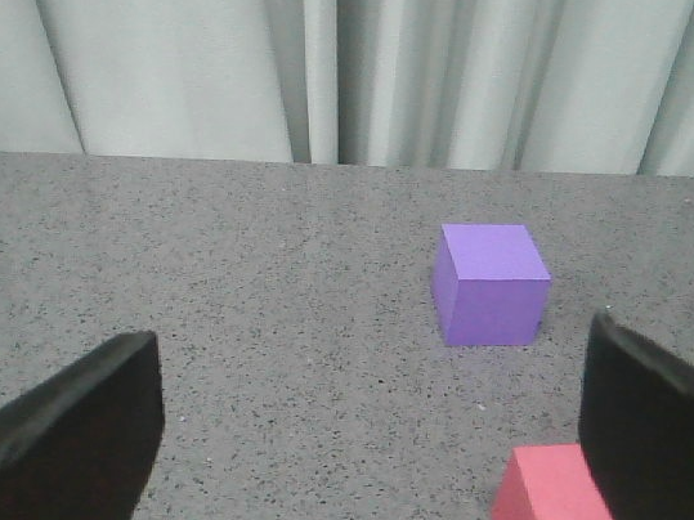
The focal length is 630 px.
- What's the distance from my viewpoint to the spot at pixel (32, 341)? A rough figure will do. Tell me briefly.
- From the lens, the spot at pixel (32, 341) is about 42 cm away.
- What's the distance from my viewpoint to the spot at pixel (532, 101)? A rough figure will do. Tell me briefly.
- From the lens, the spot at pixel (532, 101) is about 63 cm away.
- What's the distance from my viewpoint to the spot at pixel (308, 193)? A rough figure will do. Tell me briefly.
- From the lens, the spot at pixel (308, 193) is about 57 cm away.
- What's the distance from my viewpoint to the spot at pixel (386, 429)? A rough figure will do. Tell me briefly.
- From the lens, the spot at pixel (386, 429) is about 38 cm away.
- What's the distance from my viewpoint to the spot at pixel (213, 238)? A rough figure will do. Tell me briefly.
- From the lens, the spot at pixel (213, 238) is about 51 cm away.
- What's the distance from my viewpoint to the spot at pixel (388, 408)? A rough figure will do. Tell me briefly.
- From the lens, the spot at pixel (388, 408) is about 39 cm away.
